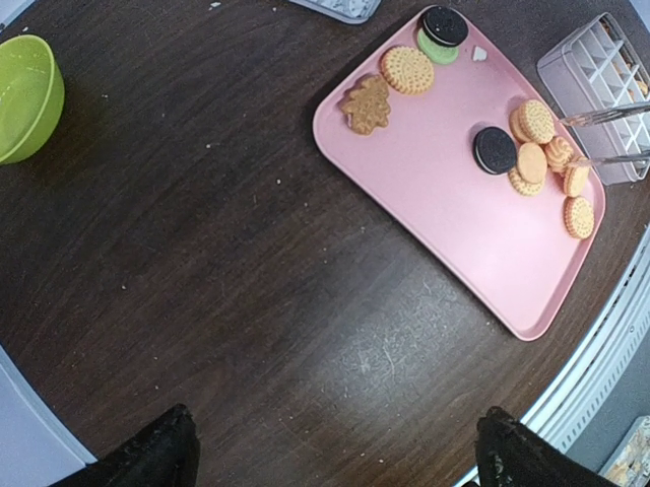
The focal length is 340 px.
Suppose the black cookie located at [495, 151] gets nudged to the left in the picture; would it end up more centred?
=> yes
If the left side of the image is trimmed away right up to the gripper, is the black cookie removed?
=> no
